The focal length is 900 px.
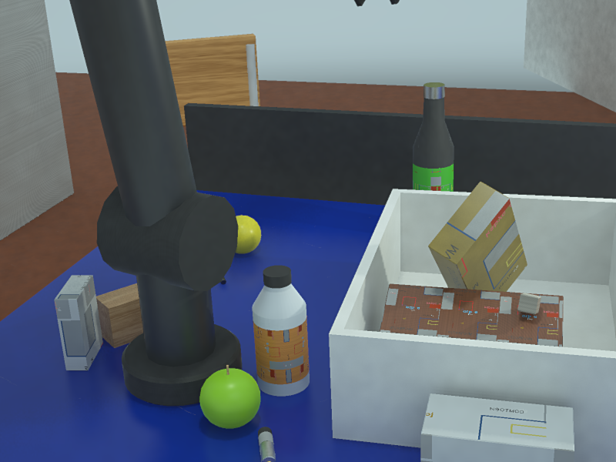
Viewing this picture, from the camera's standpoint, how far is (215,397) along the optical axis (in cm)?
90.7

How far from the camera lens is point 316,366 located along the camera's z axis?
3.406 ft

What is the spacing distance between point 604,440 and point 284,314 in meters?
0.337

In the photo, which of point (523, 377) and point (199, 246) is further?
point (199, 246)

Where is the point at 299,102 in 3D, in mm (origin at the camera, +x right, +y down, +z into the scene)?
(-48, -769, 5384)

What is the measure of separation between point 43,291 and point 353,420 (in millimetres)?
551

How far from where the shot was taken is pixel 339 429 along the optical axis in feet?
2.973

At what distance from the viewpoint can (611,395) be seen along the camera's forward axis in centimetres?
81.9

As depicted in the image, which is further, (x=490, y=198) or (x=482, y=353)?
(x=490, y=198)

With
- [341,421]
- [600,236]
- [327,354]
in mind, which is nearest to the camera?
[341,421]

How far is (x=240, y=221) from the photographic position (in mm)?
1311

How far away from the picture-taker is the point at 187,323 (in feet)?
3.177

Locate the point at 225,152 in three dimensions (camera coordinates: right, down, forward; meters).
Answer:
(-0.152, -0.145, 1.660)

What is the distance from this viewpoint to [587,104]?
507.9 cm

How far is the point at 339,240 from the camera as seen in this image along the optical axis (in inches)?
53.84

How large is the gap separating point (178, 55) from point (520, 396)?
7.332 ft

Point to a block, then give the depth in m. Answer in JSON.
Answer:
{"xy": [529, 303], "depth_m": 0.951}

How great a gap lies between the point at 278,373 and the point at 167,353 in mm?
122
